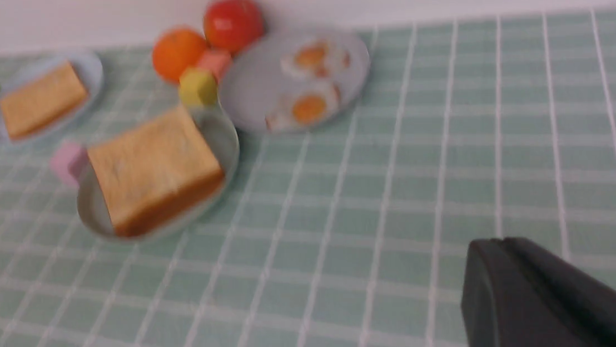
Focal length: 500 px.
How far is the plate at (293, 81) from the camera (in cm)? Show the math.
Physical size ≈ 18.0 cm
Opposite edges: (219, 90), (367, 72)
Size in the image = √((367 - 219)² + (90 - 72)²) = 149 px
Depth = focal length × physical size / size in the image = 500 × 18.0 / 149 = 60.4 cm
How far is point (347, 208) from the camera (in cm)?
47.3
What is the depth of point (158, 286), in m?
0.472
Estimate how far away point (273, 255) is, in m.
0.460
